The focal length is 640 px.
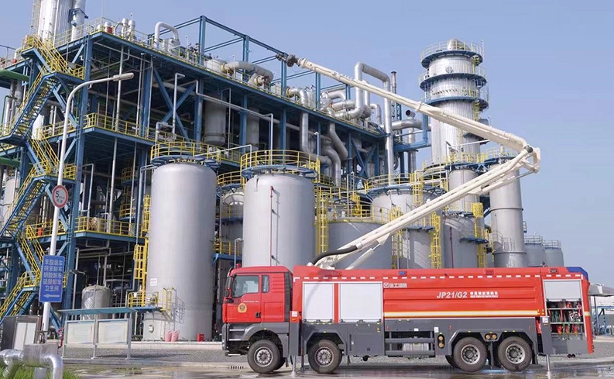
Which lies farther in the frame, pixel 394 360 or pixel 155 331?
pixel 155 331

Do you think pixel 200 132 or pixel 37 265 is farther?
pixel 200 132

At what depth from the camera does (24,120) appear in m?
44.0

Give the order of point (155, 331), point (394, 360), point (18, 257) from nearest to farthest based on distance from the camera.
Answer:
point (394, 360), point (155, 331), point (18, 257)

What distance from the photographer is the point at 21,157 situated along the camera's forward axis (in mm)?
45594

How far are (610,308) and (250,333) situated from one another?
141 feet

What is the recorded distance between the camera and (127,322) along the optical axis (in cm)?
2606

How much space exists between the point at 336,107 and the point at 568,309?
146 ft

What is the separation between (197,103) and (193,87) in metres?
1.50

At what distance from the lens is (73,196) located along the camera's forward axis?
133 feet

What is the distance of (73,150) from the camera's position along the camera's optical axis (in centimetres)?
4259

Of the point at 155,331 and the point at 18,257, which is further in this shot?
the point at 18,257

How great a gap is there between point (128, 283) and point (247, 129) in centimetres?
1707

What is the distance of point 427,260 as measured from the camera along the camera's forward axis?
42.6m

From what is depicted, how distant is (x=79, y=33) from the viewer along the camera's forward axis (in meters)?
45.0

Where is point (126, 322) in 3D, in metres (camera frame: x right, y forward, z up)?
(-7.32, 26.12, -5.41)

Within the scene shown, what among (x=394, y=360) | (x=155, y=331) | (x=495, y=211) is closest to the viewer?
(x=394, y=360)

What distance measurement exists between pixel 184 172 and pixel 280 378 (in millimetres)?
21577

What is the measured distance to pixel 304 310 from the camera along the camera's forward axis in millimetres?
21109

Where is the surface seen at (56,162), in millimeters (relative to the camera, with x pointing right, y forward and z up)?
(-16569, 42500, 1790)

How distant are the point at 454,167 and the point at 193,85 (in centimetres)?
2458

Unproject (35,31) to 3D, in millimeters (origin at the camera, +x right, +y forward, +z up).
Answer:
(-20747, 49125, 12058)

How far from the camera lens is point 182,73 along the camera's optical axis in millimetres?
48938
